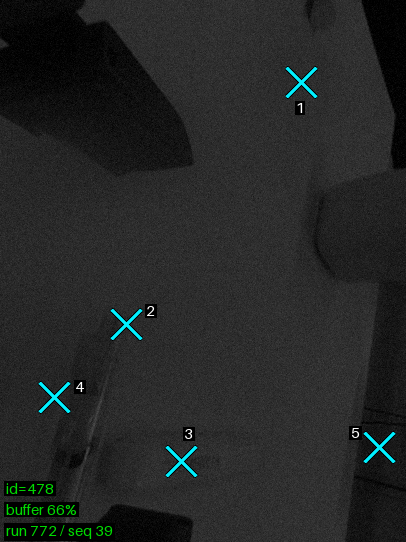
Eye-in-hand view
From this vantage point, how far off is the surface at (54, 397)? 141 mm.
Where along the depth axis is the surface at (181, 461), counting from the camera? 170 mm.
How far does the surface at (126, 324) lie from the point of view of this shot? 171 mm.
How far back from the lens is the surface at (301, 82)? 352 mm.
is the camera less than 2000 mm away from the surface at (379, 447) Yes.
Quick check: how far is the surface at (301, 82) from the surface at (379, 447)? 1371 mm.
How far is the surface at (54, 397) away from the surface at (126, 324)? 45 mm.
